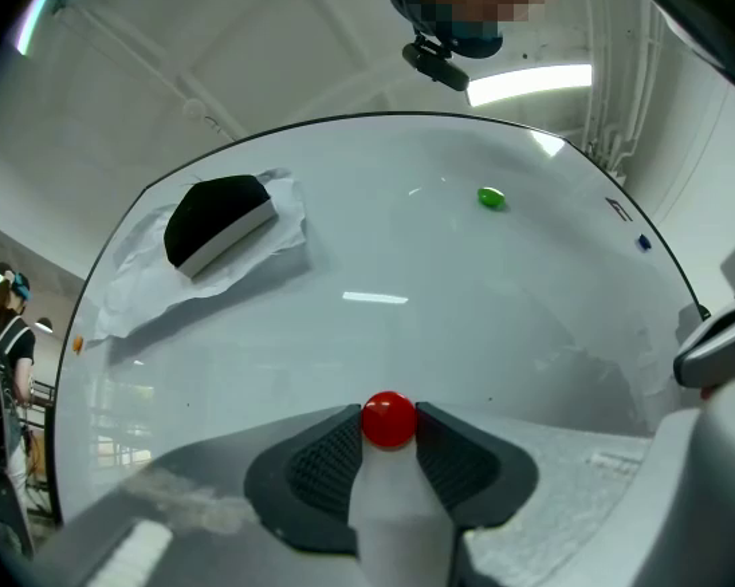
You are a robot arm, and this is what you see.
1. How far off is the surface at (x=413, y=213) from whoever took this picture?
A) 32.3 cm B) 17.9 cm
B) 17.9 cm
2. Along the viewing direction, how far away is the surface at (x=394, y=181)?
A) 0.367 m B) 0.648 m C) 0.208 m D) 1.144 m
C) 0.208 m
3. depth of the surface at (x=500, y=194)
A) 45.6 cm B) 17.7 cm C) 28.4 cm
B) 17.7 cm
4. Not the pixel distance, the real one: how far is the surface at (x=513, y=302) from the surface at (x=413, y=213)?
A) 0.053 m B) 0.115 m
B) 0.115 m
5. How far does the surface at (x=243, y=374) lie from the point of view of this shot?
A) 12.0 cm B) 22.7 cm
A) 12.0 cm
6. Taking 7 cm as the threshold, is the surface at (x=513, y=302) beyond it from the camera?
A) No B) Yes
B) Yes
